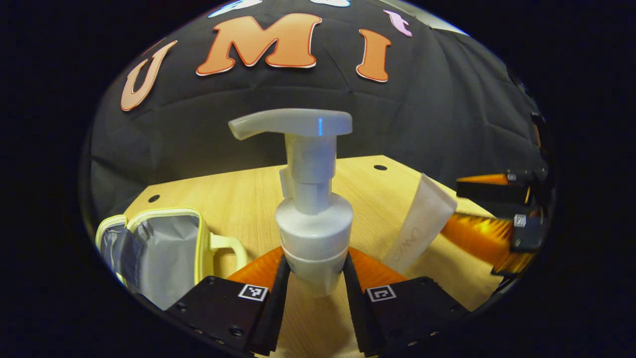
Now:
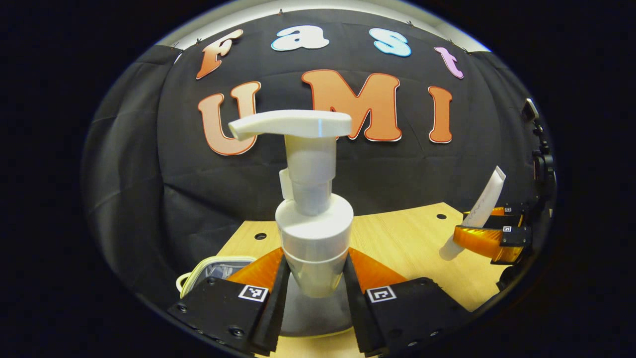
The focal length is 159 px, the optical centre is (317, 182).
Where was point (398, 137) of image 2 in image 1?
[311, 64]
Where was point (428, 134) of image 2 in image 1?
[355, 67]
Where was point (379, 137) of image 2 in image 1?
[285, 63]
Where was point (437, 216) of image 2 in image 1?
[375, 166]
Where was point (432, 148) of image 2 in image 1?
[361, 83]
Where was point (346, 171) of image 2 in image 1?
[241, 102]
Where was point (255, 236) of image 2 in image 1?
[149, 200]
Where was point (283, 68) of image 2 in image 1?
out of view
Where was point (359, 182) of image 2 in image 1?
hidden
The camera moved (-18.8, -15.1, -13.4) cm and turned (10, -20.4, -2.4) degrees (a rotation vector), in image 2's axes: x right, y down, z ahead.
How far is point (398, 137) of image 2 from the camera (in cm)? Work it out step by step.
Same point in image 1: (311, 64)
Lens distortion: too large to triangulate
Estimated depth ~ 57.7 cm
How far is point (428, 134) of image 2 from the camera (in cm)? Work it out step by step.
Same point in image 1: (355, 67)
Lens distortion: too large to triangulate
Estimated depth ~ 56.9 cm
